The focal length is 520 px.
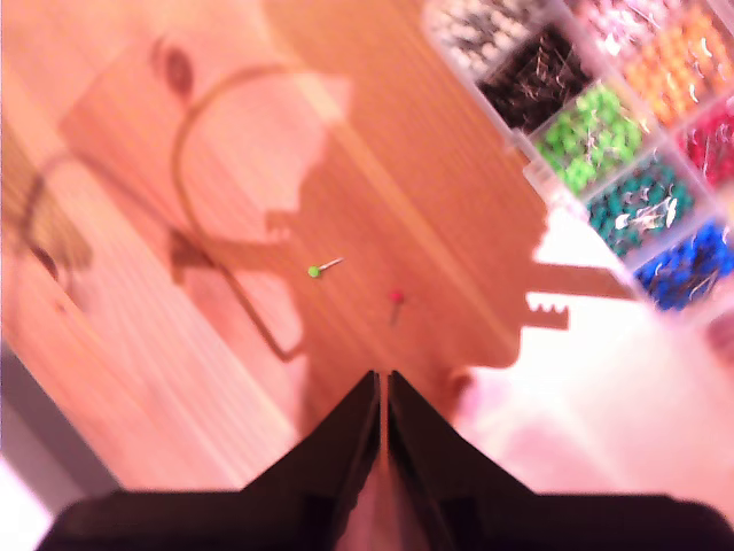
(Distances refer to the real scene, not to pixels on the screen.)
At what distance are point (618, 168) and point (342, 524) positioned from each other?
13.0cm

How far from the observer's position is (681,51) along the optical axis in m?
0.148

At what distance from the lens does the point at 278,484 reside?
0.079 metres

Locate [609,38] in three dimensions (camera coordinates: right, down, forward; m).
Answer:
(0.068, -0.069, 0.151)

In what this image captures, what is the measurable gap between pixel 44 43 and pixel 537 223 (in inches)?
7.71

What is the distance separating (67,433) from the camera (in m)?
0.232

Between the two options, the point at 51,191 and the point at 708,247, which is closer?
the point at 708,247

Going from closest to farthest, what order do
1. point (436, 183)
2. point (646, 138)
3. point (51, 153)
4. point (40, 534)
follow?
point (646, 138) → point (436, 183) → point (51, 153) → point (40, 534)

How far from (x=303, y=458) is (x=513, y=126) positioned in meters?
0.120

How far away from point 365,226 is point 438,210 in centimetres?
2.7

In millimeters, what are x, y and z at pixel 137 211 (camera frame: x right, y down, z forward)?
(-93, -26, 204)

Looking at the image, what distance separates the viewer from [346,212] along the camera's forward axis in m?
0.187

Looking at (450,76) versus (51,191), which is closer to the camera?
(450,76)

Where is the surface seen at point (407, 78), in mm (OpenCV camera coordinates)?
(11, -67, 174)

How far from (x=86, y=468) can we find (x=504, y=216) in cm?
21.1

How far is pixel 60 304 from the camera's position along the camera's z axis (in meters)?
0.220

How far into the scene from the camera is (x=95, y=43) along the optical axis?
0.194 meters

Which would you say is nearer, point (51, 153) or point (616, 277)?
point (616, 277)

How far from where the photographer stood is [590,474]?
7.41 inches

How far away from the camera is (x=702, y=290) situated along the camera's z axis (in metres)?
0.158

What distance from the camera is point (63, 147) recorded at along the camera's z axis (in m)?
0.205

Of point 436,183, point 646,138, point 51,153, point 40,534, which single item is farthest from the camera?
point 40,534

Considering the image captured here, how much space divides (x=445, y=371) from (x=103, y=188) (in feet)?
0.493
